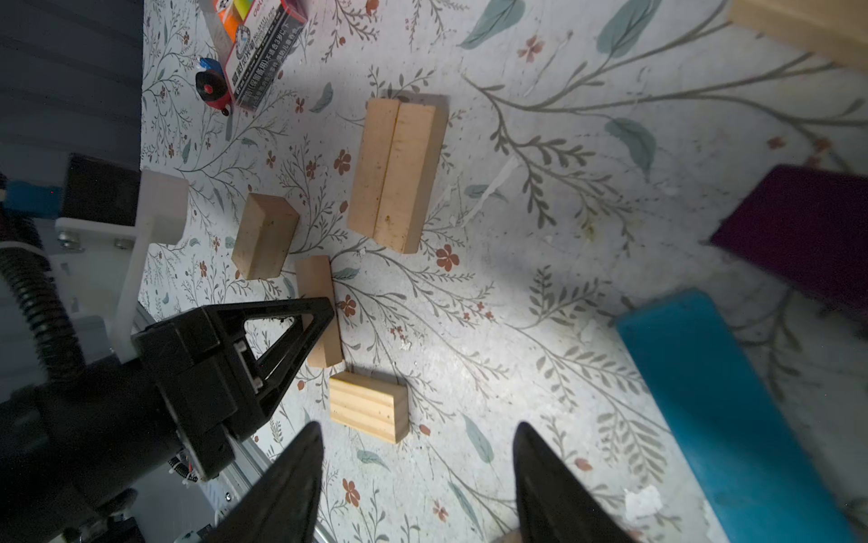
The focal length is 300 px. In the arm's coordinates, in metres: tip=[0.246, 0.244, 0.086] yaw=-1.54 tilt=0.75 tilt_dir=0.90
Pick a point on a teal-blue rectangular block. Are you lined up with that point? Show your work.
Teal-blue rectangular block: pixel (718, 408)
Spot straight below the gripper: (501, 367)
Error right in the picture ≈ 0.079 m
Error up in the picture ≈ 0.005 m, after correcting for the viewing angle (in raw pixels, the point is below the landing spot)
Picture right, in the arm's axes = (cos(yaw), sin(yaw)) = (cos(-1.54), sin(-1.54)) = (0.031, -1.000)
Picture up, in the arm's axes = (-sin(yaw), cos(yaw)) = (1.000, 0.031)
Move = error right * picture right + error up * picture up = 0.079 * (0.031, -1.000) + 0.005 * (1.000, 0.031) = (0.007, -0.079) m
New position = tip + move = (0.246, 0.244) + (0.007, -0.079) = (0.253, 0.165) m
Distance to move = sqrt(0.007^2 + (-0.079)^2) = 0.079 m
Lined up (within 0.02 m)? 0.079 >= 0.02, so no
